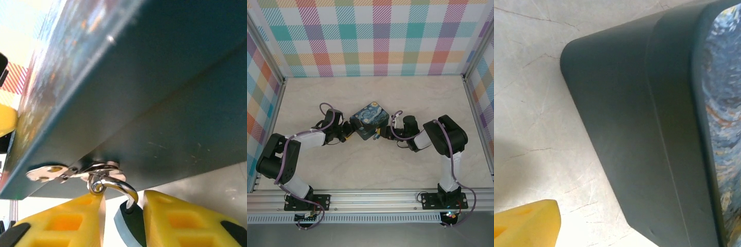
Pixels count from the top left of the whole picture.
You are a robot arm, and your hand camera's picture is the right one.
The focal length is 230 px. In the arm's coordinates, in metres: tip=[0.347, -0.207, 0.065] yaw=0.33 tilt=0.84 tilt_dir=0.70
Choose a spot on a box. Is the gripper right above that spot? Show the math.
Box: pixel (643, 129)
Going straight down, the gripper lands at: (653, 212)
Offset right in the picture ≈ -0.008 m
Offset up in the picture ≈ 0.035 m
Picture right, in the arm's axes = (cos(yaw), sin(yaw)) = (cos(0.33), sin(0.33)) = (0.946, 0.324)
Picture up, in the arm's axes = (-sin(yaw), cos(yaw)) = (-0.324, 0.946)
Move = offset right × picture right + offset up × picture up = -0.008 × (0.946, 0.324) + 0.035 × (-0.324, 0.946) = (-0.019, 0.031) m
Goal = tip + move = (0.347, -0.207) + (-0.019, 0.031) = (0.328, -0.176) m
Distance to move = √((-0.019)² + 0.031²) = 0.036 m
Lined up (within 0.02 m)? 0.036 ≥ 0.02, so no
